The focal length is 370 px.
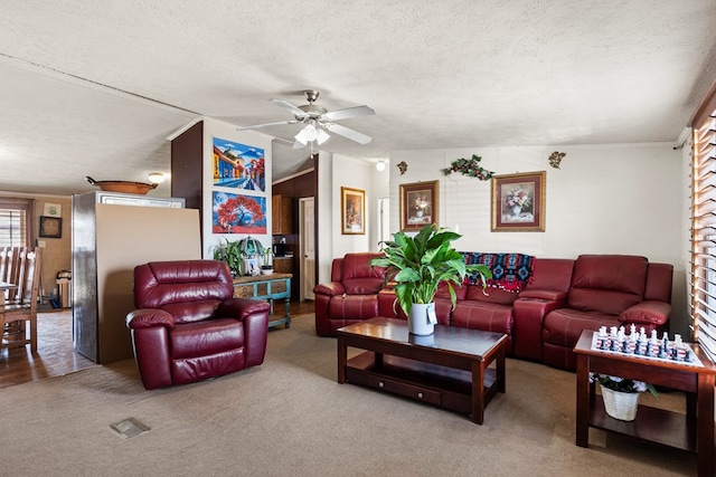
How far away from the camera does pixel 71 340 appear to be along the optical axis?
446 cm

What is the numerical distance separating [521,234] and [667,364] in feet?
9.86

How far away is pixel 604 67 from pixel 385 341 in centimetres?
243

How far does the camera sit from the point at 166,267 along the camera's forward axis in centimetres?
345

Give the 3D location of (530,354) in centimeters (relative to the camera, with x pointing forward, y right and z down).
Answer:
(355, 166, 112)

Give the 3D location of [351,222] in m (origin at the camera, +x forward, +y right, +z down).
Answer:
(6.46, -0.11, -0.27)

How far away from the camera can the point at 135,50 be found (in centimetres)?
263

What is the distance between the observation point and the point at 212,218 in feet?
14.8

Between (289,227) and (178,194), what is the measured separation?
2.54 metres

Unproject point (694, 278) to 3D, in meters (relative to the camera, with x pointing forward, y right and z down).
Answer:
(2.63, 2.40, 0.29)

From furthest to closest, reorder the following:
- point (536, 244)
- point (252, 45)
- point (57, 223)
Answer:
point (57, 223) → point (536, 244) → point (252, 45)

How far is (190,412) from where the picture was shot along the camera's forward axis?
2.53 metres

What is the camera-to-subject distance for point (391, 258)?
2.89 m

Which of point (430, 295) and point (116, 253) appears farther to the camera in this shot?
point (116, 253)

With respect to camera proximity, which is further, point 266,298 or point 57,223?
point 57,223

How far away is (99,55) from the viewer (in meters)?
2.72

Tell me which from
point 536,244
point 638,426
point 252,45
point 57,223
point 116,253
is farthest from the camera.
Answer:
point 57,223

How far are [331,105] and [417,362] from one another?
2.50m

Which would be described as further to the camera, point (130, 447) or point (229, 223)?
point (229, 223)

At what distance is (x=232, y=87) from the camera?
3.28m

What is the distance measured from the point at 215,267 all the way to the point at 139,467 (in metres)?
2.03

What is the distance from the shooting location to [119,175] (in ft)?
20.9

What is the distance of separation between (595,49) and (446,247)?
1554 mm
